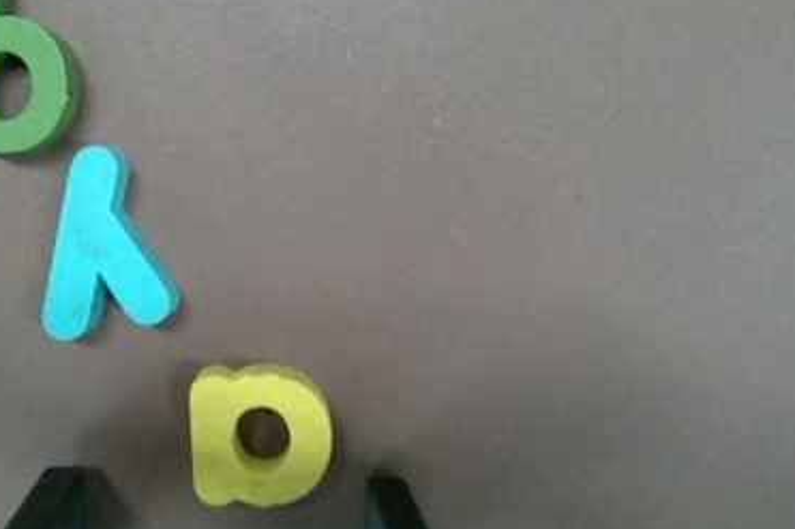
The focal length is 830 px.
Width-wise, the yellow letter located at (228, 474) comes in at 2.5 centimeters.
The distance from the camera to the yellow letter located at (228, 474) is 14.8 centimeters.
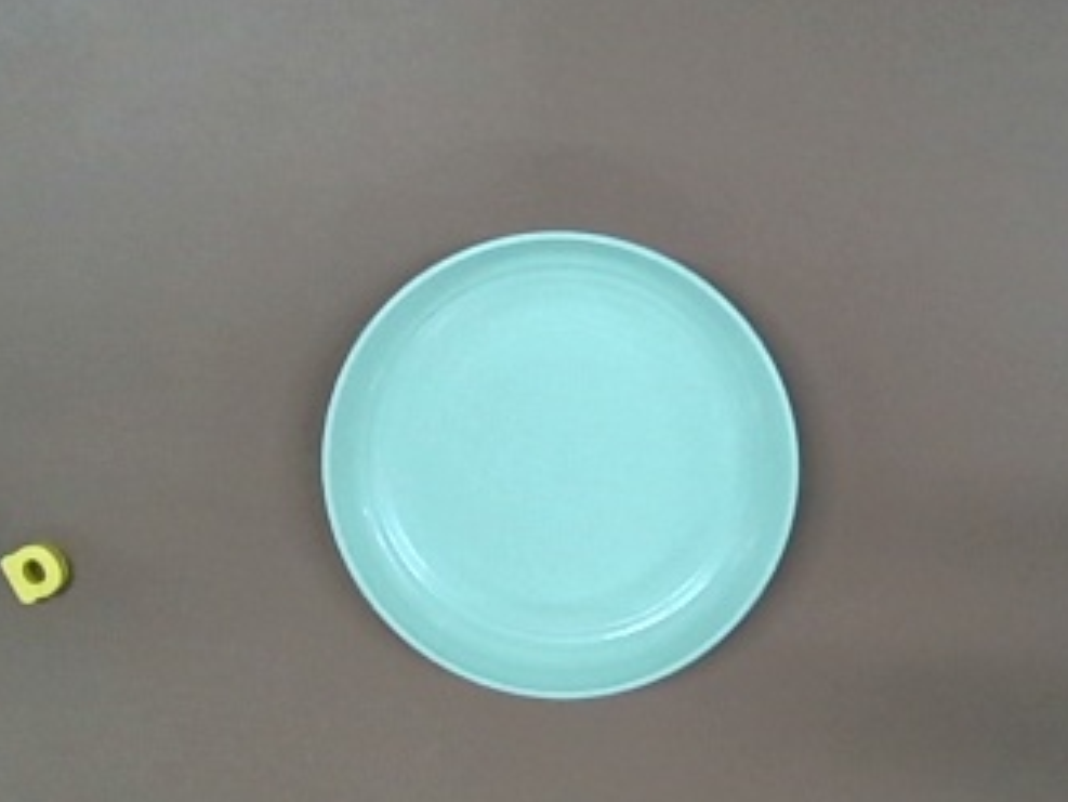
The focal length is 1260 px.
Width-wise, the blue plate comes in at 19.9 centimeters.
The distance from the camera to the blue plate is 54.2 centimeters.
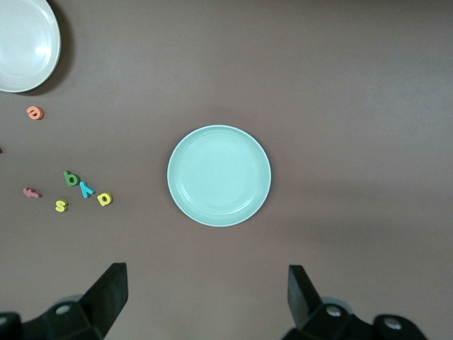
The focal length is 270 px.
The distance from the camera to the blue plate is 54.3 centimeters.
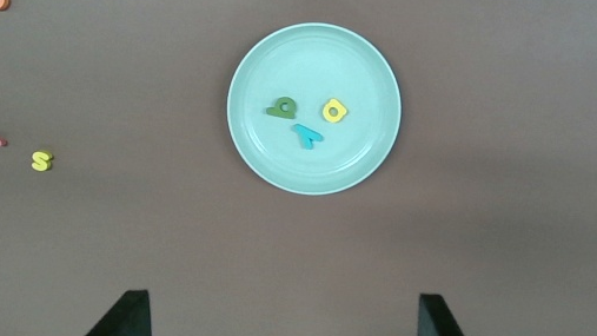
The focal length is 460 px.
The distance from the camera to the blue plate is 54.9 centimeters.
